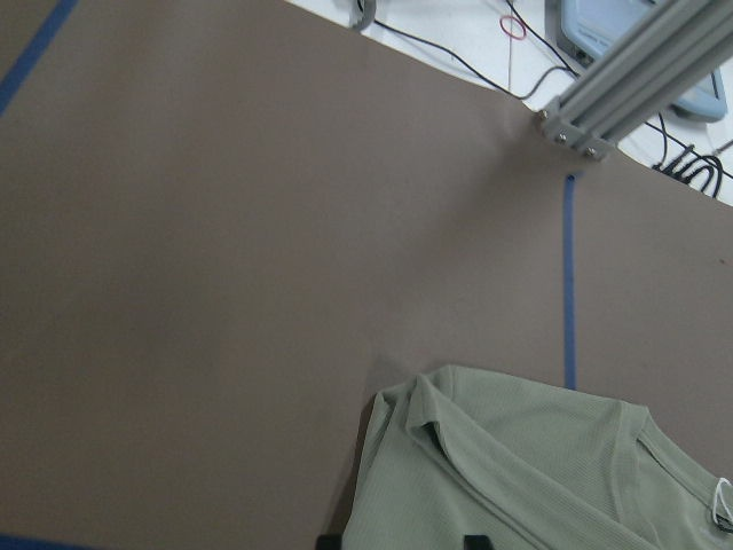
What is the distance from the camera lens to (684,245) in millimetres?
490

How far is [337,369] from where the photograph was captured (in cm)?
31.2

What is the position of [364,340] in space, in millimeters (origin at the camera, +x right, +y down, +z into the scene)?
(-1, 38, 326)

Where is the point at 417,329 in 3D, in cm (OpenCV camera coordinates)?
(3.3, 3.3, 34.4)

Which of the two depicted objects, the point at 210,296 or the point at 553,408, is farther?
the point at 553,408

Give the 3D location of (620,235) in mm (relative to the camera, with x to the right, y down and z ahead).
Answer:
(219, -37, 460)

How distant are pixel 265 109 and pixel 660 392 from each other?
0.359 m

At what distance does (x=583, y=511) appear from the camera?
0.336 meters

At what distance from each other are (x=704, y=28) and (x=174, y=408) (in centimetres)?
41.1

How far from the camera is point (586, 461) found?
1.160ft

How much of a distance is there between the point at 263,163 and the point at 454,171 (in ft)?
0.492

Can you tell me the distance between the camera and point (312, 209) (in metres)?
0.350

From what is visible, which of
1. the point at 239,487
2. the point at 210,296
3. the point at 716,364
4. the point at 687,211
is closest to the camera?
the point at 239,487

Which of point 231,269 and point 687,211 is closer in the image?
point 231,269

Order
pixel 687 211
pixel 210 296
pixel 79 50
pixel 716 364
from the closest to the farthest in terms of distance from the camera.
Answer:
pixel 210 296 < pixel 79 50 < pixel 716 364 < pixel 687 211

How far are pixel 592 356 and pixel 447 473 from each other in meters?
0.156

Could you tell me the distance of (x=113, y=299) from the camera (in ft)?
0.921

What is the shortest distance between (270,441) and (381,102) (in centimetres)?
26.5

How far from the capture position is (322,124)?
38.1 centimetres

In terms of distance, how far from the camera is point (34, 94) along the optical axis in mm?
308

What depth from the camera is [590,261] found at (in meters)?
0.433

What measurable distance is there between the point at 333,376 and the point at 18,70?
25.7 cm

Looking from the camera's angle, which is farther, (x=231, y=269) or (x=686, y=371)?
(x=686, y=371)
